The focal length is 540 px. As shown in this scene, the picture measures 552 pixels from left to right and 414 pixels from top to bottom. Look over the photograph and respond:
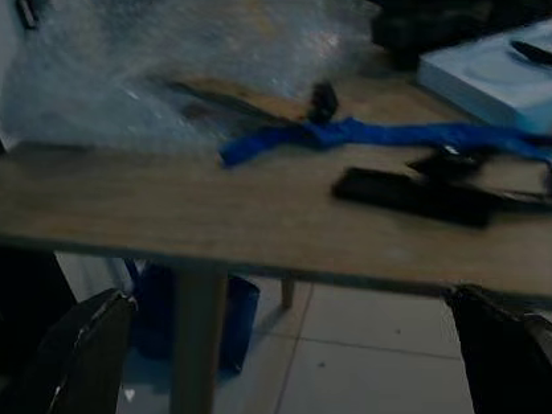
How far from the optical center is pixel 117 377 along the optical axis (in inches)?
3.91

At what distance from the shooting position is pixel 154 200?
0.37 m

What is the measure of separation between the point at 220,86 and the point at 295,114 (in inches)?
2.45

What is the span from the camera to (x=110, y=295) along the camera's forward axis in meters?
0.10

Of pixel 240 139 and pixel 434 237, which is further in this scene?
pixel 240 139

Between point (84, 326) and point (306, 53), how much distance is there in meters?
0.39

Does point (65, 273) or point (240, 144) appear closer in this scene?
point (240, 144)

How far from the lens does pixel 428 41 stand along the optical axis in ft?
1.45

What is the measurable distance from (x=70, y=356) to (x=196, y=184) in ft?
0.98

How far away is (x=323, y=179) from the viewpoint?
0.35 meters

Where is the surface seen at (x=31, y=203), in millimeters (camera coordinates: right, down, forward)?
(-180, -3, 390)

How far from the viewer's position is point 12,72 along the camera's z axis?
0.37 metres

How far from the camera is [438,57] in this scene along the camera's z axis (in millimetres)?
416

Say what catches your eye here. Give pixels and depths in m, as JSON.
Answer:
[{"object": "bubble wrap", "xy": [184, 52], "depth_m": 0.405}, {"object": "strap", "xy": [380, 135], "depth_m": 0.372}]

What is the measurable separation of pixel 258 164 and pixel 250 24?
0.12 meters

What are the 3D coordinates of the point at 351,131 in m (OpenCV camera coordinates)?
(0.053, -0.052, 0.381)

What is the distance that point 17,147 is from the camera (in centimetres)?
46.0

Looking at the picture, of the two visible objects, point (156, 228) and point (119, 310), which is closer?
point (119, 310)
